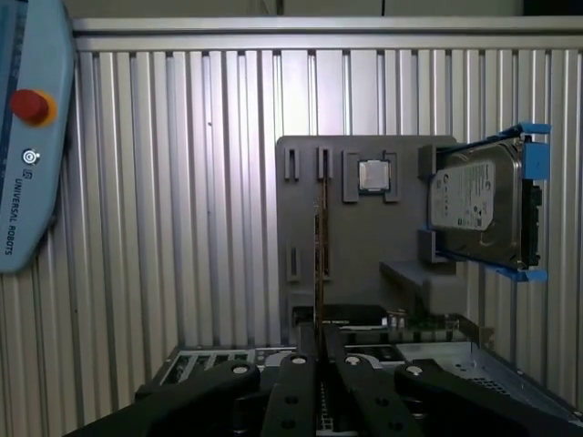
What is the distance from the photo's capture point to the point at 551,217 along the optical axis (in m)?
0.426

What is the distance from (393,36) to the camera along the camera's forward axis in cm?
40.4

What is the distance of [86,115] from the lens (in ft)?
1.292

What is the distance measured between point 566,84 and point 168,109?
461 mm

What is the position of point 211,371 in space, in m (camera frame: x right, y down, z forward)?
(-0.023, 0.043, 0.103)

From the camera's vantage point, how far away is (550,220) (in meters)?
0.427

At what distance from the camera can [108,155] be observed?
1.303 ft

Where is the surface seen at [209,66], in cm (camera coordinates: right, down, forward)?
(-9.2, -17.4, 39.9)

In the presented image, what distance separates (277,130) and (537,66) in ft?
1.026

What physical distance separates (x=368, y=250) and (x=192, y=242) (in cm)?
19.9

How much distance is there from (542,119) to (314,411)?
473 millimetres

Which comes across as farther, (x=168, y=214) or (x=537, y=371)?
(x=537, y=371)

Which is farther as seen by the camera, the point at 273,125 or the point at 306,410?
the point at 273,125

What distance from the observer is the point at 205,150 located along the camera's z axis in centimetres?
40.3

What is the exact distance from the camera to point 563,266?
0.431m

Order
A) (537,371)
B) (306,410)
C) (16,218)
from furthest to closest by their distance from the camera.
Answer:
(537,371), (16,218), (306,410)

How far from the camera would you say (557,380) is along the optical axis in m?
0.438

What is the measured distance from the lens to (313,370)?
0.348ft

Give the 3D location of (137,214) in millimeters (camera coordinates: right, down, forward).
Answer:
(-174, -10, 403)

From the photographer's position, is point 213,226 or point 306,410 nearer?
point 306,410

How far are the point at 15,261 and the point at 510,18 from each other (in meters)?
0.604

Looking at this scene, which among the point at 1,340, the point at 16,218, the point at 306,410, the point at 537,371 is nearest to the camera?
the point at 306,410

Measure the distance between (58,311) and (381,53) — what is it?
47.1cm
